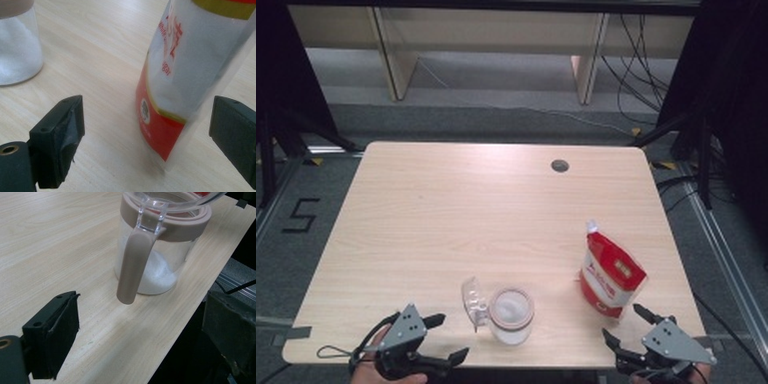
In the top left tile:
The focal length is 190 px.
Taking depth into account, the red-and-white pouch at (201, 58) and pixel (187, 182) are 12 centimeters apart.
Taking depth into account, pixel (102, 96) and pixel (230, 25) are 16 centimeters apart.
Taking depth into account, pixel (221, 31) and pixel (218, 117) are 4 centimeters apart.
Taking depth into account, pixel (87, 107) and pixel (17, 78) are 8 centimeters apart.
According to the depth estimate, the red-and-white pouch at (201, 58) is 10 centimeters from the camera.
